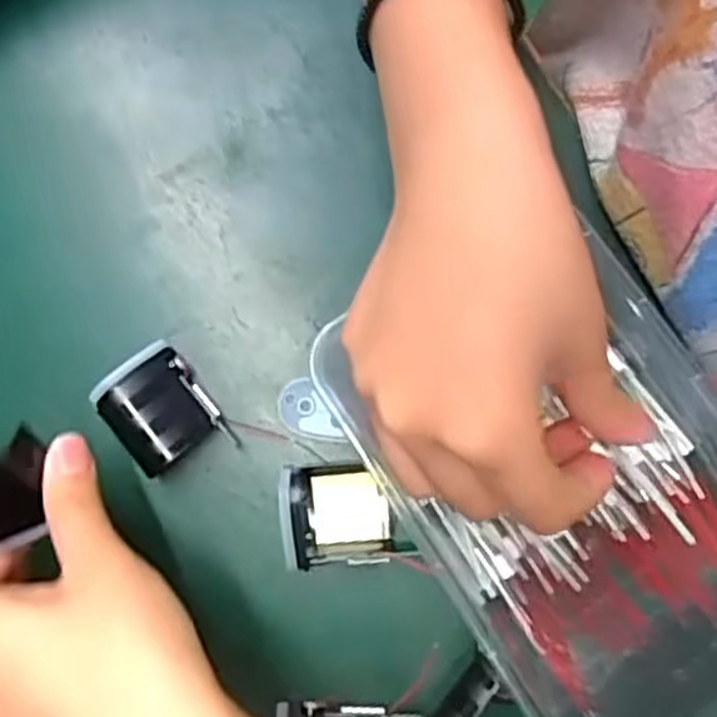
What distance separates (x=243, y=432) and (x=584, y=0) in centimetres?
23.2

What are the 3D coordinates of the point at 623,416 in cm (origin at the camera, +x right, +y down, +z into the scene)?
(8.1, 1.5, 25.9)

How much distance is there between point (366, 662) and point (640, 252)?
7.36 inches

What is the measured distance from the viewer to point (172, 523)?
328mm

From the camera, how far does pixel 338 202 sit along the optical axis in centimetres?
34.0

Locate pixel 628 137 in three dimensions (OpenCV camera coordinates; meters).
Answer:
(0.101, -0.083, 0.296)

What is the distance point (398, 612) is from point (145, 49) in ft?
0.85

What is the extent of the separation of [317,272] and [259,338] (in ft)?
0.12

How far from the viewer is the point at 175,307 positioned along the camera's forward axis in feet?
1.12

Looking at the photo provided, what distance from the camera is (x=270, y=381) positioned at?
0.34m

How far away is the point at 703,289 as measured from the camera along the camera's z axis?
29.5 cm

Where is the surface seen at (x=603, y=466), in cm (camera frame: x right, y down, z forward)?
(7.4, 3.0, 25.9)

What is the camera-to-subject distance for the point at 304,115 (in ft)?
1.12

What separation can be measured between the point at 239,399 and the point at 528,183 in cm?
16.8

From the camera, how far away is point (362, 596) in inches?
13.29

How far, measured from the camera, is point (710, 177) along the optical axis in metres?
0.27

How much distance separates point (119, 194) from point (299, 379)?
11.2 centimetres

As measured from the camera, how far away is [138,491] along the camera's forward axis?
1.075 feet
